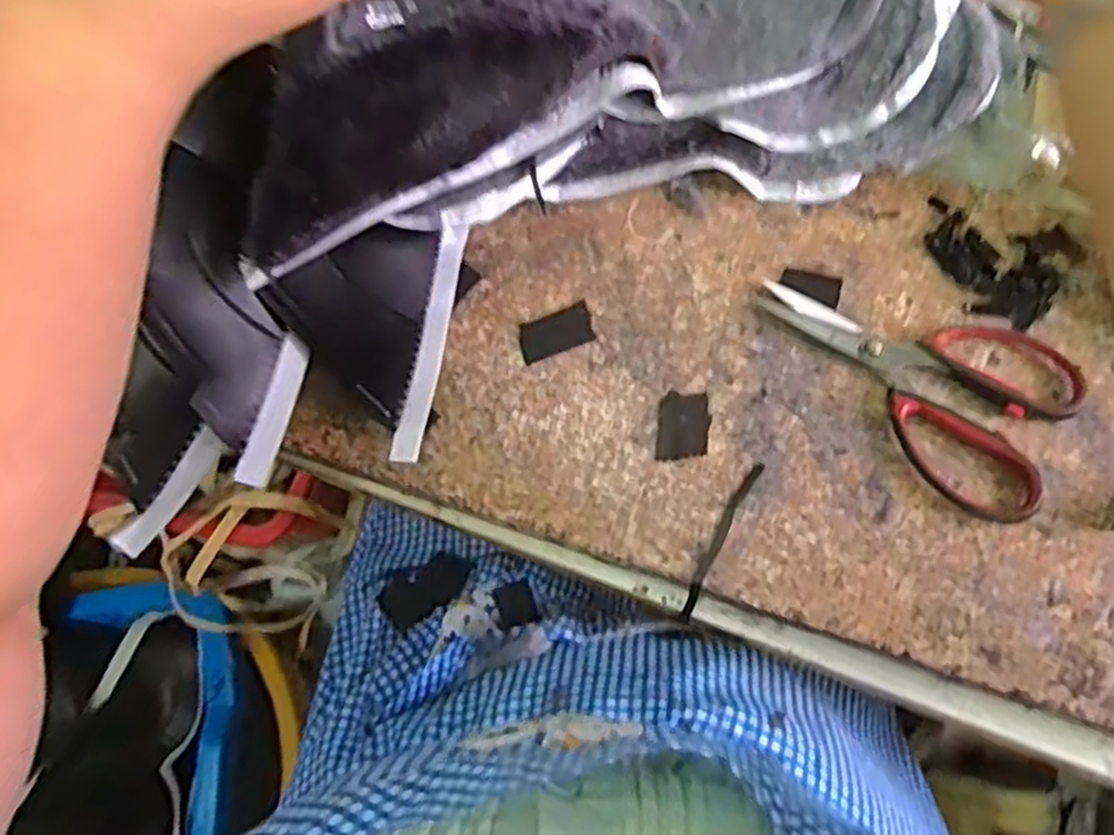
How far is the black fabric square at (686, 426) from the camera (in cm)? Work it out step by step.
Endpoints: (674, 390), (674, 462)
Physical size ≈ 4.2 cm
Apparent size = 462 - 390 = 72 px
Focal length ≈ 790 px
Distance from the camera = focal length · physical size / apparent size = 790 · 4.2 / 72 = 46.1 cm
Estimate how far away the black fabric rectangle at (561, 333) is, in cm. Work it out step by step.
Endpoints: (518, 349), (592, 320)
Physical size ≈ 4.9 cm
Apparent size = √((592 - 518)² + (349 - 320)²) = 79 px
Distance from the camera = focal length · physical size / apparent size = 790 · 4.9 / 79 = 49.0 cm
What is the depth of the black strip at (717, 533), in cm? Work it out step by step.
Endpoints: (757, 462), (678, 620)
Physical size ≈ 9.8 cm
Apparent size = √((757 - 678)² + (620 - 462)²) = 177 px
Distance from the camera = focal length · physical size / apparent size = 790 · 9.8 / 177 = 43.7 cm
